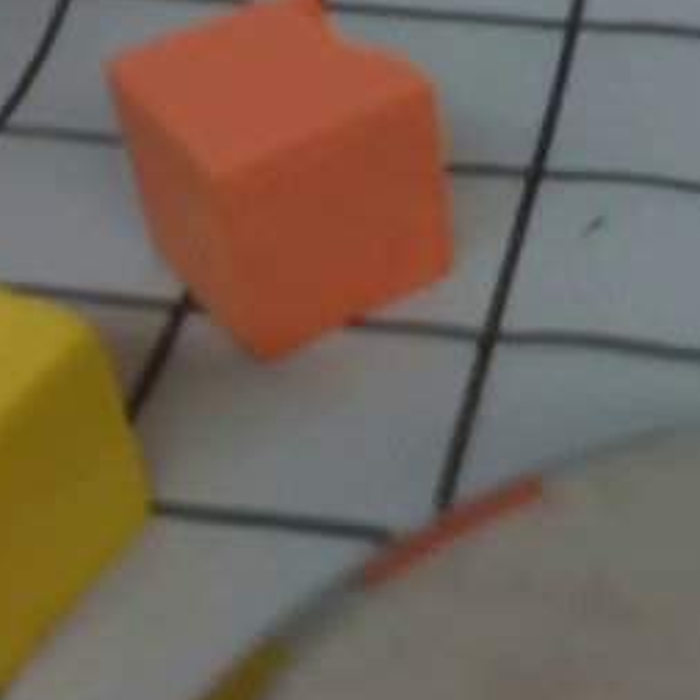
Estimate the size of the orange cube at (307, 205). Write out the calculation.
Actual size ≈ 4.9 cm
Edge pixels: (233, 12), (350, 317)
Size in the image = √((350 − 233)² + (317 − 12)²) = 327 px
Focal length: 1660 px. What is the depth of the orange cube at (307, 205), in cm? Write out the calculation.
Distance from the camera = focal length × actual size ÷ size in the image = 1660 × 4.9 ÷ 327 = 24.9 cm
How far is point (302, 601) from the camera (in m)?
0.22
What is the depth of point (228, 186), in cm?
22.8
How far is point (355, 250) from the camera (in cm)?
24.8
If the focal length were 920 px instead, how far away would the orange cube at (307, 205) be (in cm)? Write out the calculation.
Distance from the camera = focal length × actual size ÷ size in the image = 920 × 4.9 ÷ 327 = 13.8 cm
